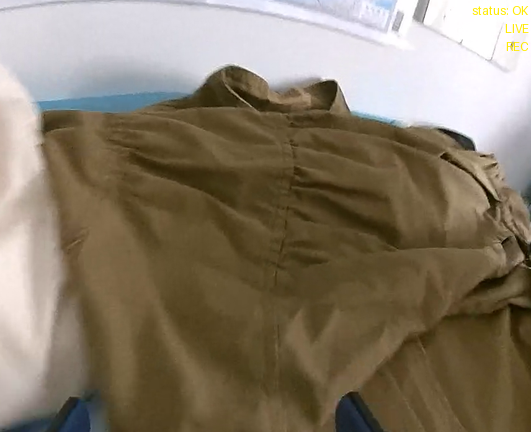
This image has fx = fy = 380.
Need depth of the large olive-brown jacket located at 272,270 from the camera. I'd say 20.2 cm.
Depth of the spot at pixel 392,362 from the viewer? I'd estimate 20.3 cm.
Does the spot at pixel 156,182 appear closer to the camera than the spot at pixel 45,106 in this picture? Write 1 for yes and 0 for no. 1
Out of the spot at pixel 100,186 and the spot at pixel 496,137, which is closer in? Going with the spot at pixel 100,186.
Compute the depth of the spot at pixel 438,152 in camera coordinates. 29.6 cm or so.
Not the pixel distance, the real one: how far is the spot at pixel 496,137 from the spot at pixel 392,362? roughly 59.1 cm
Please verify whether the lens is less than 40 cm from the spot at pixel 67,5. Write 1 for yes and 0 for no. 1
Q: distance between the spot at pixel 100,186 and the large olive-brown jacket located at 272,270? About 10.3 cm apart.
